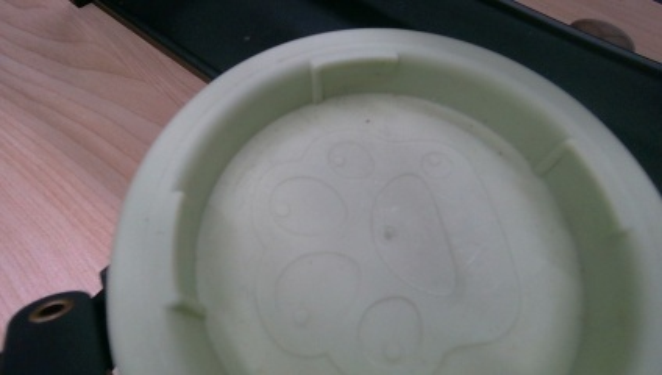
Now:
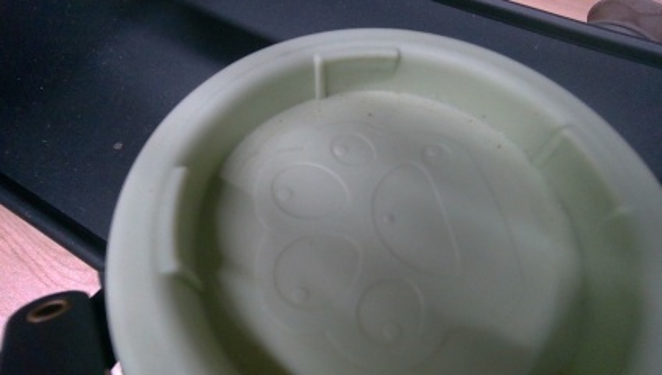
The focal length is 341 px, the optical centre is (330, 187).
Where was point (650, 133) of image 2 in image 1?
[593, 92]
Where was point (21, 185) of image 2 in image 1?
[182, 48]
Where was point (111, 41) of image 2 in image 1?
out of view
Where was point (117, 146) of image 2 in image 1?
[246, 38]
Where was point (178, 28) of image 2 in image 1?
out of view
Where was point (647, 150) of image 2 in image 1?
[589, 100]
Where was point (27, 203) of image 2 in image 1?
[191, 56]
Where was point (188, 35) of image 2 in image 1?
out of view
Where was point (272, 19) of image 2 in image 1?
out of view
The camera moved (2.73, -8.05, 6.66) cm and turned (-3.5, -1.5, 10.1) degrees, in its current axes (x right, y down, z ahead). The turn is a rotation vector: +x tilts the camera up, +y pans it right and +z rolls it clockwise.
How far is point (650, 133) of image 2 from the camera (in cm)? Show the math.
Same point in image 1: (593, 92)
Lens distortion: small
With the camera's turn undone = (593, 92) rotated by (3.5, 1.5, -10.1) degrees = (590, 19)
Parallax in y = 19 - 133 = -114 px
Pixels from centre = 19 - 187 = -168 px
Depth = (focal length · move down - pixels from centre · move ahead) / parallax = (341 · (-8.05) - (-168) · 6.66) / (-114) = (-2745.05 - (-1118.88)) / (-114) = -1626.17 / (-114) = 14.3 cm
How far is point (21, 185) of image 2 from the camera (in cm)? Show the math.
Same point in image 1: (182, 48)
Lens distortion: small
With the camera's turn undone = (182, 48) rotated by (3.5, 1.5, -10.1) degrees = (165, 53)
Parallax in x = 165 - 21 = 144 px
Pixels from centre = 165 - 330 = -165 px
Depth = (focal length · move right - pixels from centre · move ahead) / parallax = (341 · 2.73 - (-165) · 6.66) / 144 = (930.93 - (-1098.9)) / 144 = 2029.83 / 144 = 14.1 cm
